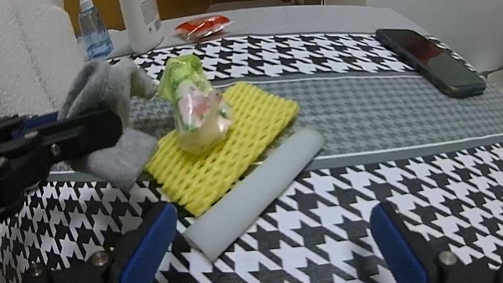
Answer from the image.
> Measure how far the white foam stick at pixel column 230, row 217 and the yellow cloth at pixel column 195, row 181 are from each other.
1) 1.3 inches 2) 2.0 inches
1
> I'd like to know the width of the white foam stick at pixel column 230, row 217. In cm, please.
2.1 centimetres
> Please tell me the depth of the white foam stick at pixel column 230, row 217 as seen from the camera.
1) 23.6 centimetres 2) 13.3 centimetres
2
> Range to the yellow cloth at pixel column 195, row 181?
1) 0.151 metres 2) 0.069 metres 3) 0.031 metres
1
